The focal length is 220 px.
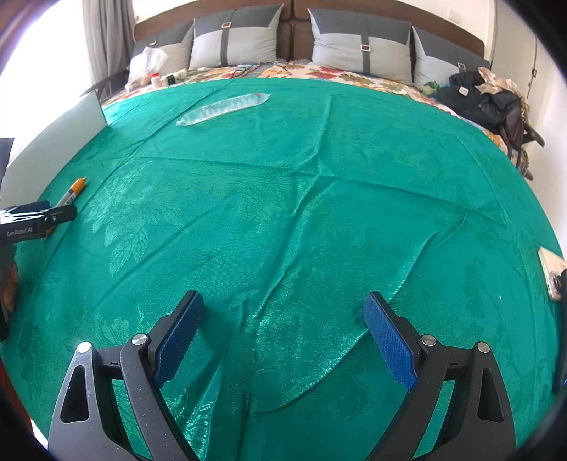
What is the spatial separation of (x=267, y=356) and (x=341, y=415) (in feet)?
0.163

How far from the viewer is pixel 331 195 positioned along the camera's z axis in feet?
0.545

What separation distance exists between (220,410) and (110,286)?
0.368 feet

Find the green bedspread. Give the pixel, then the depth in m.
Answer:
[301, 220], 0.151 m

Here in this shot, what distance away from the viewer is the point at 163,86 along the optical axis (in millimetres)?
788

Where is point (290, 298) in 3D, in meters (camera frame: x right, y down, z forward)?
(0.005, 0.035, 0.118)

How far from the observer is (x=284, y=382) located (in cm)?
9.0

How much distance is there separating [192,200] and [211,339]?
4.36 inches

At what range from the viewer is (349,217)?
152 millimetres

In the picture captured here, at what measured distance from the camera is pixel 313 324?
108mm

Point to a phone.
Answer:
(551, 277)

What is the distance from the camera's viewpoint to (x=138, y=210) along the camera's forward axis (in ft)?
0.533

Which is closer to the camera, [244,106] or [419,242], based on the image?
[419,242]

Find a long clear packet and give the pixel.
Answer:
(223, 108)

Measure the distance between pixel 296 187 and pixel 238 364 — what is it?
0.437ft

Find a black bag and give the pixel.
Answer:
(482, 99)

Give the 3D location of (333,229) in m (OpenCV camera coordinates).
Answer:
(0.036, -0.004, 0.146)

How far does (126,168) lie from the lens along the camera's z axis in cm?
20.8

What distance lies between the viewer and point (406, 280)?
12.1 centimetres

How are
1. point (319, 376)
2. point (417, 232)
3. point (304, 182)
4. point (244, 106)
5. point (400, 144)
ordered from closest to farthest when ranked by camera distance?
point (319, 376)
point (417, 232)
point (304, 182)
point (400, 144)
point (244, 106)

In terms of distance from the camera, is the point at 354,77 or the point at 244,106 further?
the point at 354,77
